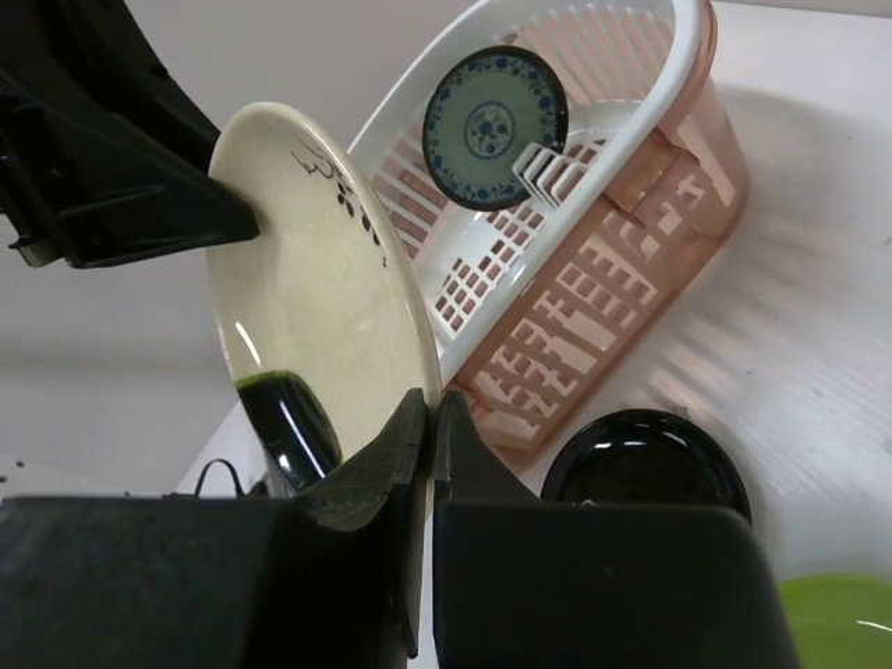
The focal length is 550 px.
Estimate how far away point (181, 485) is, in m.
0.918
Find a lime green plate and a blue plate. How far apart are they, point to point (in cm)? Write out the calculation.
Lime green plate: at (838, 613), depth ≈ 27.5 cm
Blue plate: at (499, 101), depth ≈ 50.3 cm
Offset across the image ≈ 38.8 cm
Depth offset = 50.3 − 27.5 = 22.8 cm
Total distance = √(offset across the image² + depth offset²) = √(38.8² + 22.8²) = 45.0 cm
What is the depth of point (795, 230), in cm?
37.3
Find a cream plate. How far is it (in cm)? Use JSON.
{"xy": [317, 298], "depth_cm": 19.5}
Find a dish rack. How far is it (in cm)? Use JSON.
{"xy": [544, 289], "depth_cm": 31.9}
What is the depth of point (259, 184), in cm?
19.0
